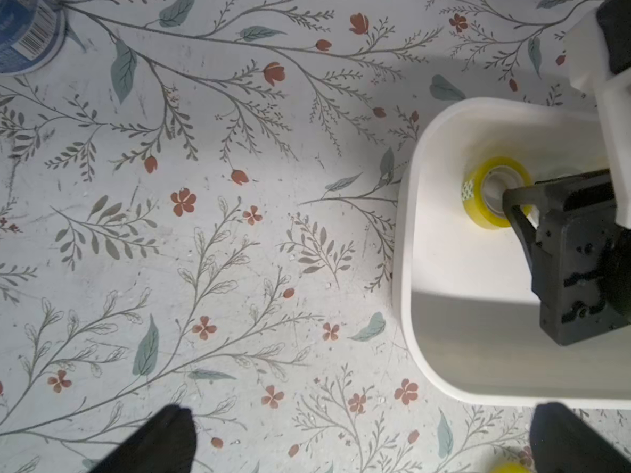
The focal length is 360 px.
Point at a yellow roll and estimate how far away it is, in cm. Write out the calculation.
Position in the image: (499, 174)
Edges: (476, 224), (510, 158)
Apparent size = √((510 - 476)² + (224 - 158)²) = 74 px
Real size ≈ 5.2 cm
Depth = focal length · real size / apparent size = 360 · 5.2 / 74 = 25.3 cm
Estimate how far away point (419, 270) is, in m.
0.261
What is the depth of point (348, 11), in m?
0.270
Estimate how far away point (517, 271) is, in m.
0.275
